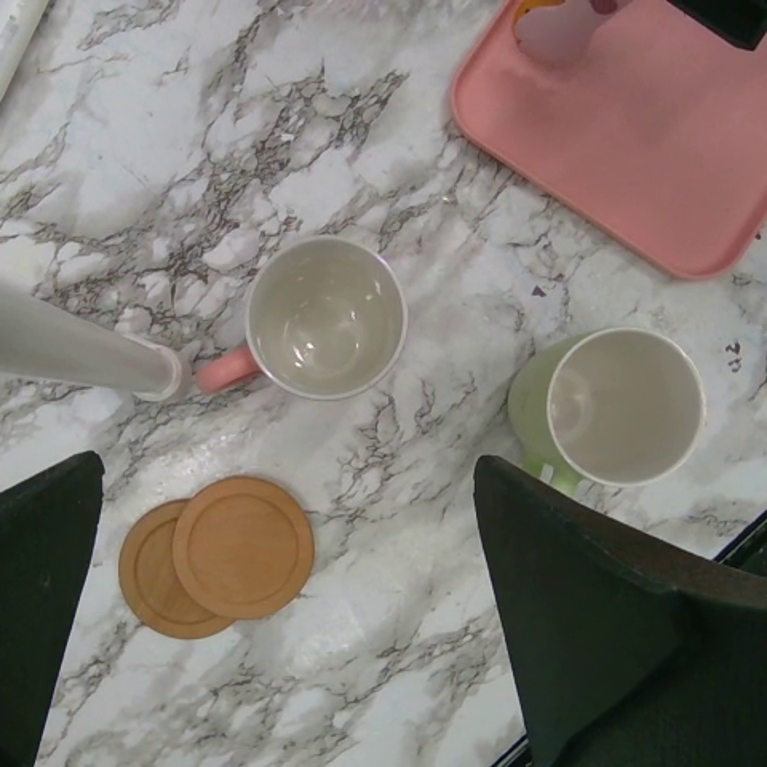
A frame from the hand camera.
[request] If the arm must grab whichever item is horizontally nearer the left edge of the image, which does it take, the green mug near (606, 406) or the pink mug near (326, 307)?
[reply] the pink mug
[request] If I put my fingers on the right side of the green mug near (606, 406), from the camera's view, are they between the green mug near (606, 406) and the pink mug near (326, 307)?
[reply] no
